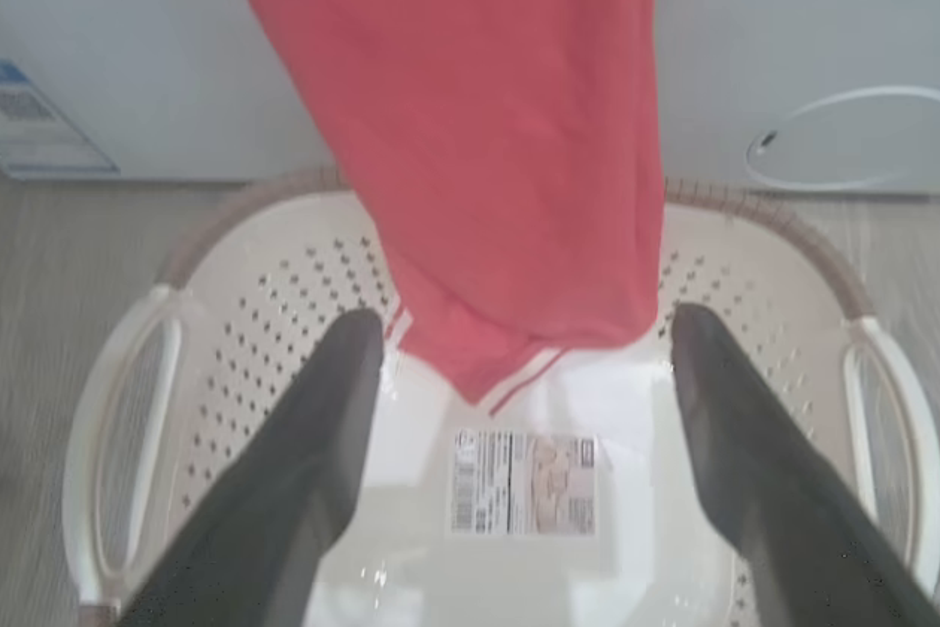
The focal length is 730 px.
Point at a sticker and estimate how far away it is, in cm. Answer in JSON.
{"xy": [521, 473], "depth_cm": 43.7}
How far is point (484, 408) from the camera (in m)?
0.450
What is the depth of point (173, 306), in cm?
31.2
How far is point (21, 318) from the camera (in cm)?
46.3
